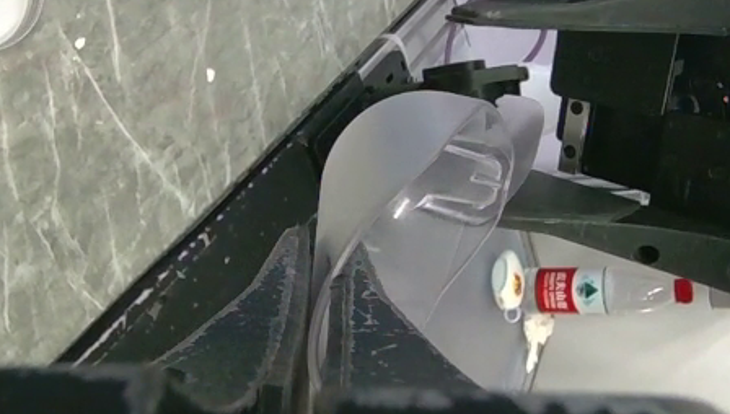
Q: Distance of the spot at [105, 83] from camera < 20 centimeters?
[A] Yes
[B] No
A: B
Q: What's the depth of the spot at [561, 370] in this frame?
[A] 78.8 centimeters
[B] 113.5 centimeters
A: B
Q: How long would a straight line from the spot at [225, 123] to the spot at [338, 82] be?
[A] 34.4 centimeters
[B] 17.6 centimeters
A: B
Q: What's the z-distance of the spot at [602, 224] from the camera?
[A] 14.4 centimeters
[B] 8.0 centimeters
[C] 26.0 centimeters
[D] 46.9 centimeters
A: C
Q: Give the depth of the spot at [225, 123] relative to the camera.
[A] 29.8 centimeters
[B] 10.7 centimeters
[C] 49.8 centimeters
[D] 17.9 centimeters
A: C
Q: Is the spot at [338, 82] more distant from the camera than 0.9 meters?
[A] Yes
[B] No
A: B
